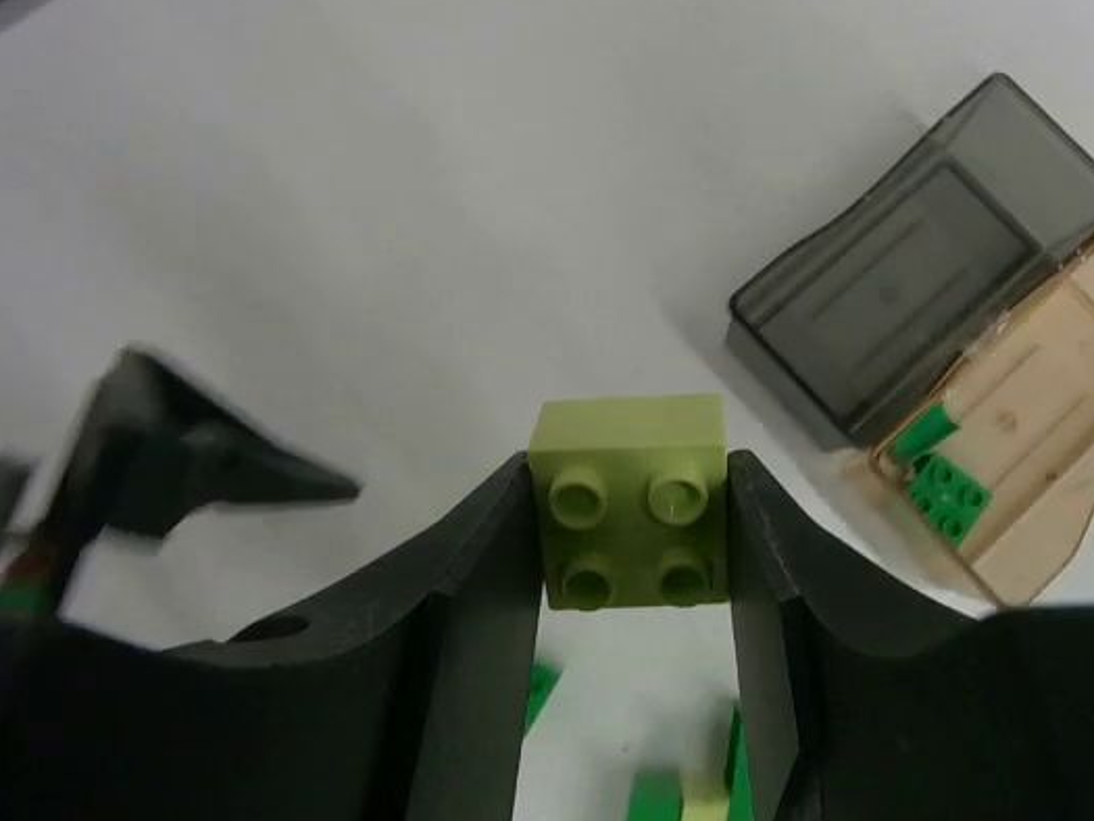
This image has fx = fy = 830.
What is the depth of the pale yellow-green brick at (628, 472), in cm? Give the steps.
Real size ≈ 3.5 cm
Edge pixels: (626, 398), (632, 606)
Apparent size = sqrt((632 - 626)^2 + (606 - 398)^2) = 208 px
Depth = focal length * real size / apparent size = 830 * 3.5 / 208 = 14.0 cm
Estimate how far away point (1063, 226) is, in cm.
37.3
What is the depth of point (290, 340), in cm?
37.7
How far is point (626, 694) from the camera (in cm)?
35.2
